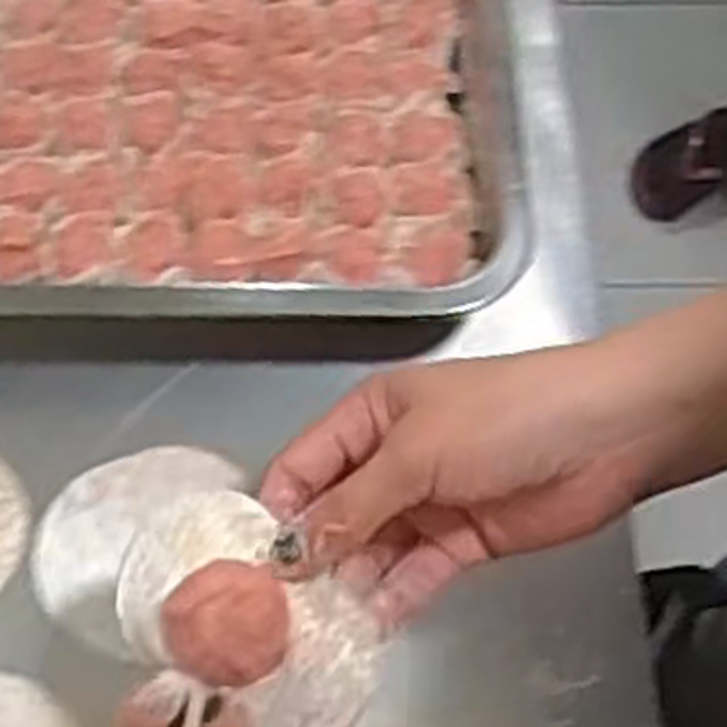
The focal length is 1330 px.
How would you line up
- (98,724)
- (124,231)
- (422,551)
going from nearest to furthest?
1. (422,551)
2. (98,724)
3. (124,231)

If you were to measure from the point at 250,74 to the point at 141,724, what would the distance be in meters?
0.291

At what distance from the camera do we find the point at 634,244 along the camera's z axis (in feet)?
5.077

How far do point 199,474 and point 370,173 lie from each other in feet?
0.473

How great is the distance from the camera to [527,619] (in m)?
0.516

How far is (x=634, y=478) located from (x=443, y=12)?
27.8 centimetres

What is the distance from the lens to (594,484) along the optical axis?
403mm

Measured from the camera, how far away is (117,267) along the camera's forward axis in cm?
52.9

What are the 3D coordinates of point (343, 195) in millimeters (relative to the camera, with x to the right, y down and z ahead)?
(-8, -70, 552)

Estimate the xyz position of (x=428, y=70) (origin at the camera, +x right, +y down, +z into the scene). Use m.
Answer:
(0.029, -0.129, 0.584)

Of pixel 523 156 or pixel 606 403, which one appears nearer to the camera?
pixel 606 403

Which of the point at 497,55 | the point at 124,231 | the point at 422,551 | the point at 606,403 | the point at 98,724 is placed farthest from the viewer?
the point at 497,55

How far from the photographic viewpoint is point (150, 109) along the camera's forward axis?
1.848 ft

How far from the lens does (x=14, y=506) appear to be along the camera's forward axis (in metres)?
0.515

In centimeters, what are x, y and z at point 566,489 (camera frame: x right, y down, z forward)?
(6.0, 3.7, 40.5)

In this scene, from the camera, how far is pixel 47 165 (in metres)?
0.547

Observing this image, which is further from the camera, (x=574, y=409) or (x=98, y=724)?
(x=98, y=724)

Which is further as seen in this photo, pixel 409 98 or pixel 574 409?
pixel 409 98

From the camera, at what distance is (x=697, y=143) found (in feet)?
5.085

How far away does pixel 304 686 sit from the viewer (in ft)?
1.320

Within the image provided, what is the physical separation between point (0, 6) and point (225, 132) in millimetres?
122

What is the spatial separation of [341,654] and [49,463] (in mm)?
198

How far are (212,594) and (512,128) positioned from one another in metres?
0.292
